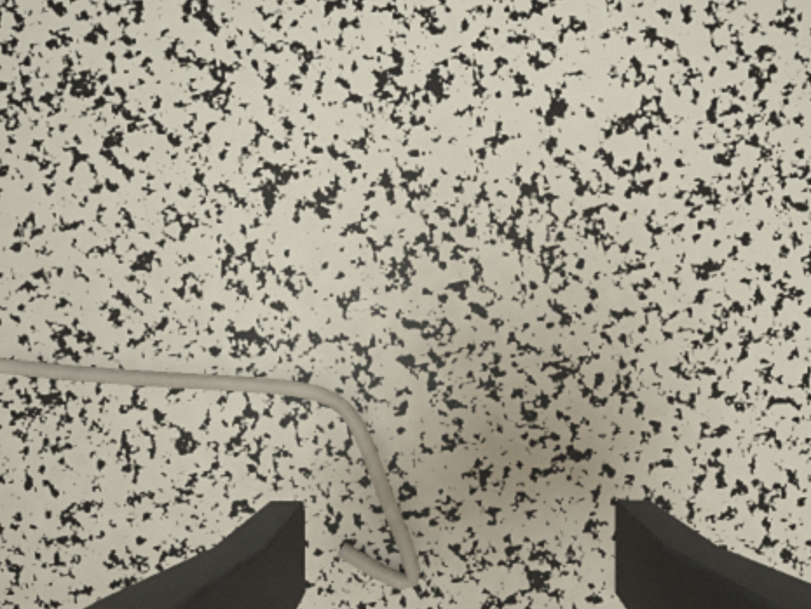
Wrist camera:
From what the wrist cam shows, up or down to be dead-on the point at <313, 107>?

up

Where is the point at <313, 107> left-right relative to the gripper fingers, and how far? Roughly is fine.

2in to the left

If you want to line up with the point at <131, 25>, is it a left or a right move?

left

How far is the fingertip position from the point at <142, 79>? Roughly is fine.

~7in

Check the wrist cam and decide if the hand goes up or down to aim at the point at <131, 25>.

up

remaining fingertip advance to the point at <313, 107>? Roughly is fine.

~3in

